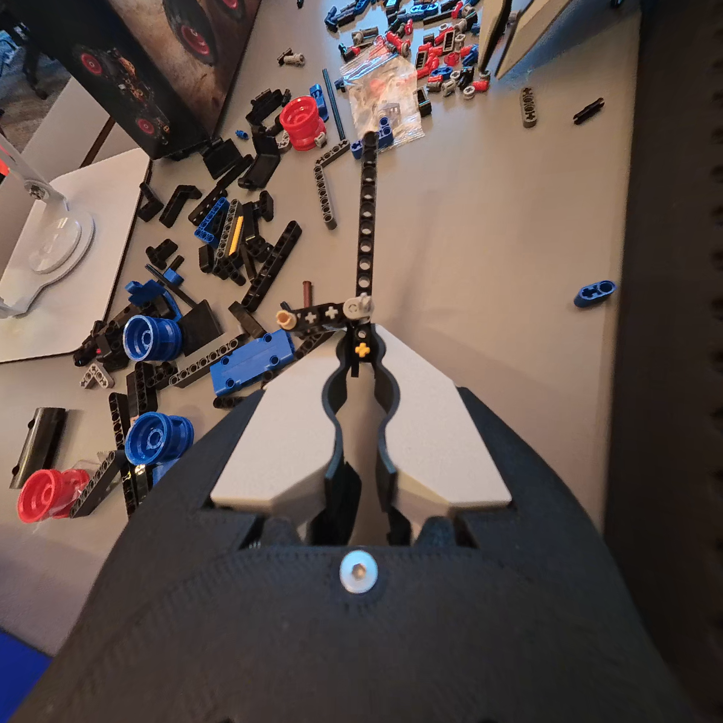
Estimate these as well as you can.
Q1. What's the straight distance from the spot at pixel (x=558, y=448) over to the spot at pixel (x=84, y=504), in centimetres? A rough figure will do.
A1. 27 cm

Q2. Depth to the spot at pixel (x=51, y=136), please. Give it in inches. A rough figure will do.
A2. 16 in

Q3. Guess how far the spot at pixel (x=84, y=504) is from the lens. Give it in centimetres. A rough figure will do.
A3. 19 cm

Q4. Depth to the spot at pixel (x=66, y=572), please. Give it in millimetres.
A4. 188 mm

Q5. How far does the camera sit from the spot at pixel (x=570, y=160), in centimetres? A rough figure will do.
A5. 17 cm

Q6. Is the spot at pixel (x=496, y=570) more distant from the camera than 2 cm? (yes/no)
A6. yes

